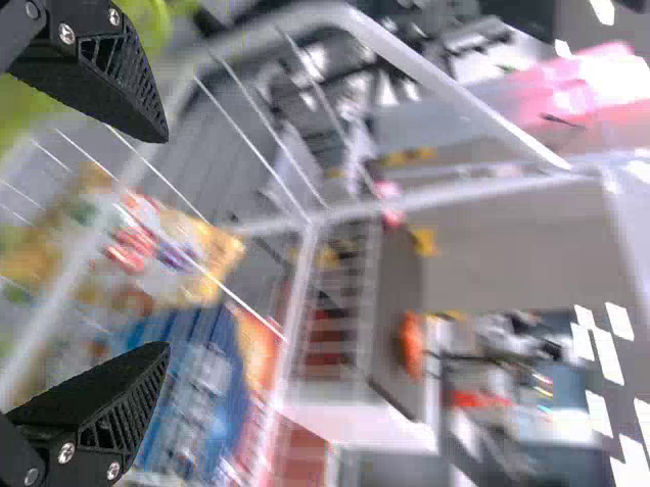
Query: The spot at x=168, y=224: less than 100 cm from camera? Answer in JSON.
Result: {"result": true}
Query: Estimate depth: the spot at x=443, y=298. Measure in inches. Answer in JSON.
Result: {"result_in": 88.5}
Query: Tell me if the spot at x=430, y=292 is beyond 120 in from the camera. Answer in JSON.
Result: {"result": false}
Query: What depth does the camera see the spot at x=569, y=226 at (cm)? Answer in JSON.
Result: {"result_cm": 167.0}
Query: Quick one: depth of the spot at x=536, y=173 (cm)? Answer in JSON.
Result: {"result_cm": 43.3}
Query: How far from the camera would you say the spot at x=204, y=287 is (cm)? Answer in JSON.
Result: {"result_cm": 55.0}
